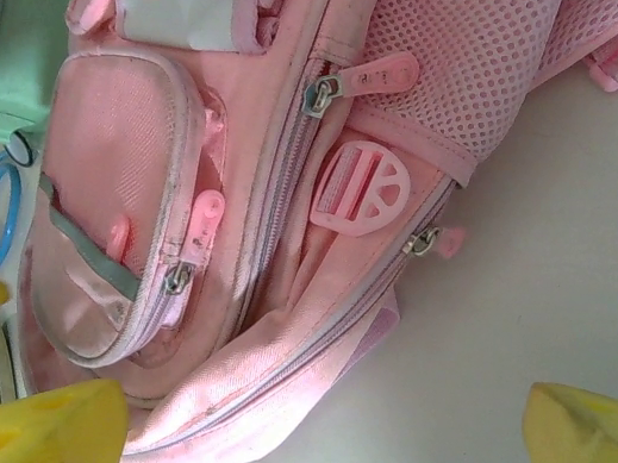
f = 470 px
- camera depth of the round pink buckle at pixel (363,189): 6.5 inches.
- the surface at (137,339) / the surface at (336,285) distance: 3.6 inches.
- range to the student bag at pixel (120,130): 8.9 inches.
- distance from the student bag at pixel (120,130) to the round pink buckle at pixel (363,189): 5.1 inches.
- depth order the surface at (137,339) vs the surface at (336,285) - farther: The surface at (137,339).
